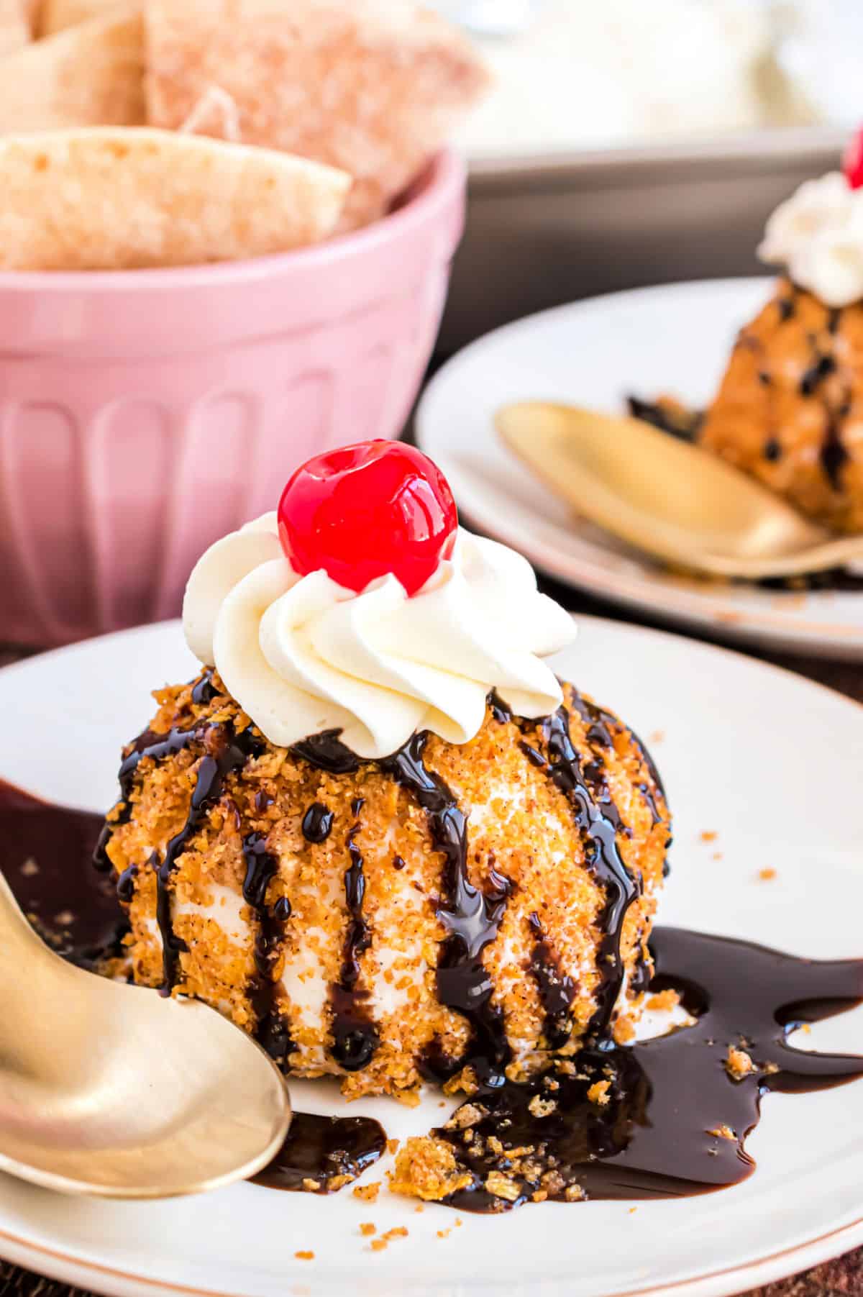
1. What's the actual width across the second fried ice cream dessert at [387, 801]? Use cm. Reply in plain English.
The estimated width of the second fried ice cream dessert at [387, 801] is 7.1 centimetres.
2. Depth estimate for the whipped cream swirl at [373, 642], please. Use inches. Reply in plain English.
Looking through the camera, the whipped cream swirl at [373, 642] is about 11.6 inches away.
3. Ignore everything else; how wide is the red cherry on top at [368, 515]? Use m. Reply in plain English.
The breadth of the red cherry on top at [368, 515] is about 0.024 metres.
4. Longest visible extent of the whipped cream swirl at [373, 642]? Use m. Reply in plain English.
Measured end to end, the whipped cream swirl at [373, 642] is approximately 0.050 metres.
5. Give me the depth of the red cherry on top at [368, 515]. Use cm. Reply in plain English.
The red cherry on top at [368, 515] is at a depth of 29.2 centimetres.
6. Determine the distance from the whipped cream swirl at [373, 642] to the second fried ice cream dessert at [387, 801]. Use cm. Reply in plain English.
The direct distance between the whipped cream swirl at [373, 642] and the second fried ice cream dessert at [387, 801] works out to 2.1 centimetres.
